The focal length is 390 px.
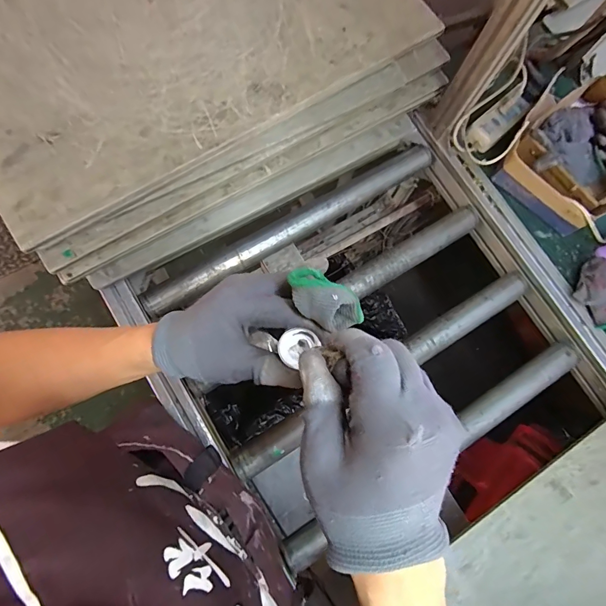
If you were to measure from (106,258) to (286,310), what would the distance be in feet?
1.303

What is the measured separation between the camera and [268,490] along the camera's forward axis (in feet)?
3.489

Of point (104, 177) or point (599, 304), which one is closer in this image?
point (104, 177)

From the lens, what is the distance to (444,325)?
2.191 feet

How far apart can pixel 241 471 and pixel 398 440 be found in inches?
18.94

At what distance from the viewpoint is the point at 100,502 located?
0.683 feet

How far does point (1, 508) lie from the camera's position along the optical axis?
0.179 m

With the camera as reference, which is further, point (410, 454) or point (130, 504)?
point (130, 504)

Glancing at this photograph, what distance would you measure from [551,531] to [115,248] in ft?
2.525

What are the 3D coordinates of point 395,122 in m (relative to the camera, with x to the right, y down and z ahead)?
(0.162, -0.315, 0.678)

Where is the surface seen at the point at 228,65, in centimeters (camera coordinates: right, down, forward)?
(-10.8, -34.5, 56.5)

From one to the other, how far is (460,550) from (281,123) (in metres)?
0.679

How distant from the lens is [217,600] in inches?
8.19

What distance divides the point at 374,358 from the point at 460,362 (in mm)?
1327

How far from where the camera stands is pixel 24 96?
528mm

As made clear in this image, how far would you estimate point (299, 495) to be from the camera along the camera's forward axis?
1.097 metres

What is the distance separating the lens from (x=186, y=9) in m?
0.588

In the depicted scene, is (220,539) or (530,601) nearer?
(220,539)

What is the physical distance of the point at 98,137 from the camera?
1.703 feet

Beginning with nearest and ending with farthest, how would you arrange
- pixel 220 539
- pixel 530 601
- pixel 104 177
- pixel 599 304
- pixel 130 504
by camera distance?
pixel 130 504 → pixel 220 539 → pixel 104 177 → pixel 530 601 → pixel 599 304

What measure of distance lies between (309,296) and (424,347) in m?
0.461

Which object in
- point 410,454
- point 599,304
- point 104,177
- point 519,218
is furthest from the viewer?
point 519,218

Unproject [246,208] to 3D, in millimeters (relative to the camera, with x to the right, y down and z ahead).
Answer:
(-91, -152, 624)
